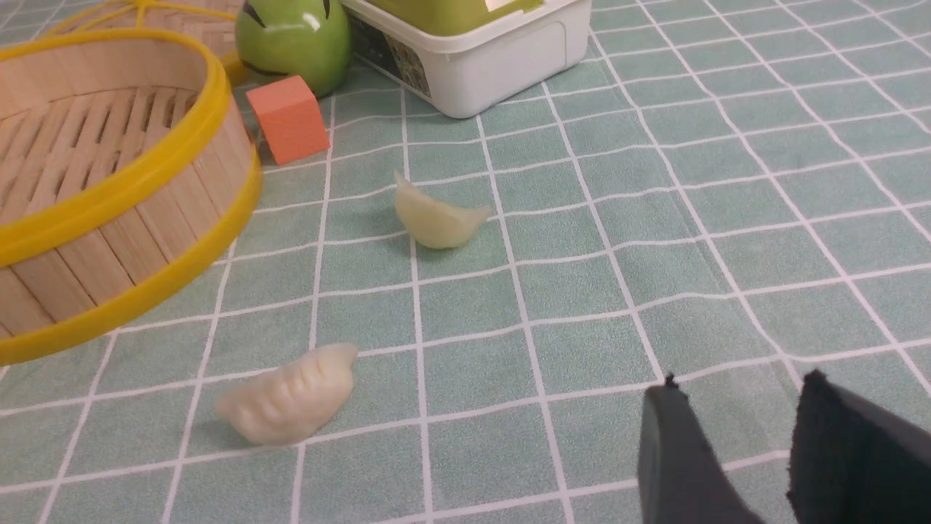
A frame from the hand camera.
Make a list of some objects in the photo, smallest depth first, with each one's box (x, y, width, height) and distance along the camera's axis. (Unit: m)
beige ginger piece: [215, 344, 143, 101], 0.253 m
beige ginger piece: [394, 172, 98, 78], 0.318 m
wooden steamer basket: [0, 29, 262, 336], 0.377 m
orange block: [247, 76, 84, 89], 0.390 m
white plastic container: [341, 0, 250, 119], 0.392 m
green mango: [235, 0, 117, 98], 0.416 m

